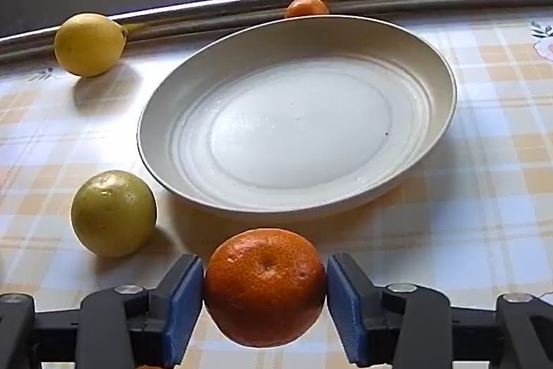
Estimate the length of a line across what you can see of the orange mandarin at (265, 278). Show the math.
Physical size ≈ 3.1 cm
Edges: (265, 228), (265, 347)
Size in pixels = 347 - 228 = 119 px
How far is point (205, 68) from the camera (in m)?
0.38
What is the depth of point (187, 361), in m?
0.22
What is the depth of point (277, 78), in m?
0.37
